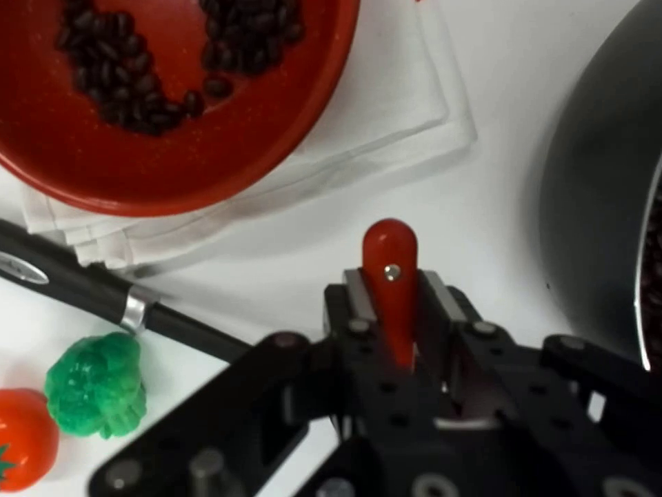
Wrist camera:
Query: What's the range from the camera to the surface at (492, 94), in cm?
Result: About 25 centimeters.
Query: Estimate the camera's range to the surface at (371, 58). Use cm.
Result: About 22 centimeters.
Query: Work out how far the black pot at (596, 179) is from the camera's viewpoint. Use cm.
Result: About 18 centimeters.
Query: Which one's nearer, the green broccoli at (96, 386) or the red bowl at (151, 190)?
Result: The red bowl.
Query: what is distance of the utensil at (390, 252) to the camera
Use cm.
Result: About 16 centimeters.
